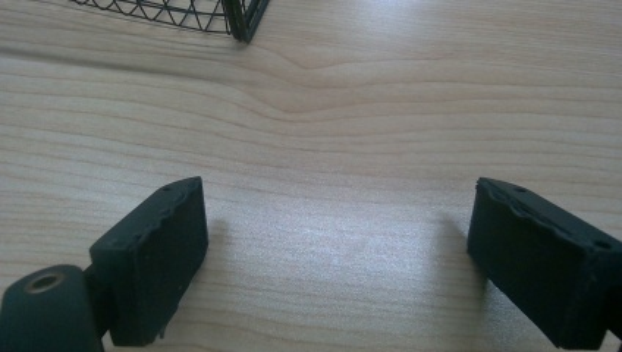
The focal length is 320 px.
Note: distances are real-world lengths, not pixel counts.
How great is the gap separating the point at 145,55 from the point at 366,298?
139mm

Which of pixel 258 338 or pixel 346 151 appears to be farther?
pixel 346 151

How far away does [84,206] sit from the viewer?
0.367 ft

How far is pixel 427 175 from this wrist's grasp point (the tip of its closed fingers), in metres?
0.035

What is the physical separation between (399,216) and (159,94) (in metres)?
0.109

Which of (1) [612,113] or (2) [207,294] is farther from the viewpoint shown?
(1) [612,113]

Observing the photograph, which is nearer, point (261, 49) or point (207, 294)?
point (207, 294)

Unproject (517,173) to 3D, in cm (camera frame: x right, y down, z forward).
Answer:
(7.6, -0.1, 11.7)

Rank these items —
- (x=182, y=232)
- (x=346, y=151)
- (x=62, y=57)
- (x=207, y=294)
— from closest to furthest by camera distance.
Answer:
(x=182, y=232)
(x=207, y=294)
(x=346, y=151)
(x=62, y=57)

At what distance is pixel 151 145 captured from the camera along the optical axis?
12.3 cm

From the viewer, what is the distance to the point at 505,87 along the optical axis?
0.445 feet

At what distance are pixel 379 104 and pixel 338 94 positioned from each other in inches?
0.69

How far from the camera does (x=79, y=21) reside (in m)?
0.155

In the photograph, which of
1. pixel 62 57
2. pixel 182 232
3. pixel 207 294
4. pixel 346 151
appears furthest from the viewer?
pixel 62 57

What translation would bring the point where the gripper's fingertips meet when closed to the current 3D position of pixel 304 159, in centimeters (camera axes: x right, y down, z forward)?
(-1.1, -1.3, 0.8)

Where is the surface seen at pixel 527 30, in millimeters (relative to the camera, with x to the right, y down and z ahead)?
(104, -70, 152)

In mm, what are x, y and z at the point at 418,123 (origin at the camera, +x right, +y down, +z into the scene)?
(43, -21, 127)

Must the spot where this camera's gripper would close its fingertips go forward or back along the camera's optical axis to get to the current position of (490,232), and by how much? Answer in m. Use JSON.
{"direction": "back", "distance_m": 0.032}

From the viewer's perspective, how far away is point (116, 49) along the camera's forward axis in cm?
14.7

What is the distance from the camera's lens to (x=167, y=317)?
6.8cm

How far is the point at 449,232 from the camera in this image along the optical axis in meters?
0.107

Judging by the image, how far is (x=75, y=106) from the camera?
0.432 ft

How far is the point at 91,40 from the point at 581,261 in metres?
0.195

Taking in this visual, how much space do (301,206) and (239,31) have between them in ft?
0.286

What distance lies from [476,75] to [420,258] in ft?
0.287

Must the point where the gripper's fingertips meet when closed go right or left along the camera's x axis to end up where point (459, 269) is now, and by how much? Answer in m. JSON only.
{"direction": "right", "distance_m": 0.039}

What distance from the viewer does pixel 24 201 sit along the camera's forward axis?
0.368 feet
